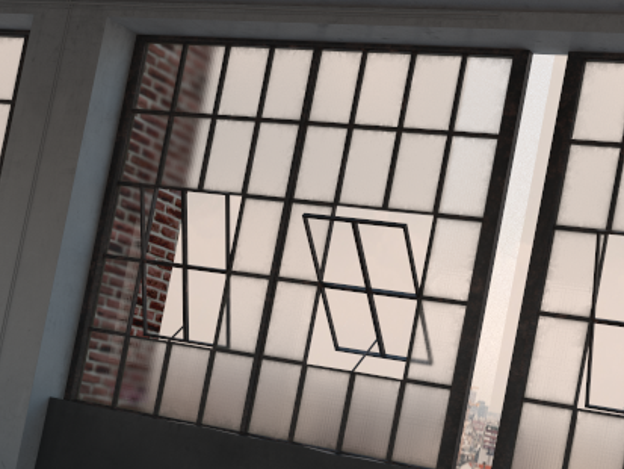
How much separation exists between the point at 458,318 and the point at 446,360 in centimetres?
23

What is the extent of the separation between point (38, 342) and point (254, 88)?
195cm

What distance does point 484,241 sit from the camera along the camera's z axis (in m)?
7.01

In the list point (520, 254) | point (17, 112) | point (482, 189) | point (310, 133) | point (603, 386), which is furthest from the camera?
point (520, 254)

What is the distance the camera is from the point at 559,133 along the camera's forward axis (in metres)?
6.95

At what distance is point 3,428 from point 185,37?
256cm

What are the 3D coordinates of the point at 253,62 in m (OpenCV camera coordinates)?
(-0.34, -0.99, 8.00)

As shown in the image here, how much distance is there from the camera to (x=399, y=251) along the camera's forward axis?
23.1ft

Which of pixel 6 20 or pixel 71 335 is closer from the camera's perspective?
pixel 71 335

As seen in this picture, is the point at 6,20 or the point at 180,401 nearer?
the point at 180,401

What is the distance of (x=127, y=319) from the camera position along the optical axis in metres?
8.03

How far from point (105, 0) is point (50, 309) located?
1.85m

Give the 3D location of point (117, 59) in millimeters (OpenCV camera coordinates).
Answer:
(-1165, -1036, 8293)

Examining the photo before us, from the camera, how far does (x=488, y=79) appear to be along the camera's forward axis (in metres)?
7.25

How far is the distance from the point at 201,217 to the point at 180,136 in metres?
0.59

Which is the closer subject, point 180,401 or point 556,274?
point 556,274

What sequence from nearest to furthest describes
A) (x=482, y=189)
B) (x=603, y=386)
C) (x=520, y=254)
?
(x=603, y=386)
(x=482, y=189)
(x=520, y=254)

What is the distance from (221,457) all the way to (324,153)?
5.89 ft

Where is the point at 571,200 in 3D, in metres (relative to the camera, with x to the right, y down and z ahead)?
(1.33, -0.17, 6.87)

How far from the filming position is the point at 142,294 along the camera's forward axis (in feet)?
26.6

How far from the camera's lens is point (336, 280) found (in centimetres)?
739

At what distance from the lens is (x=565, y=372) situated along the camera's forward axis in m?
6.67

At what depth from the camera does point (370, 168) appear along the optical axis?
747 cm
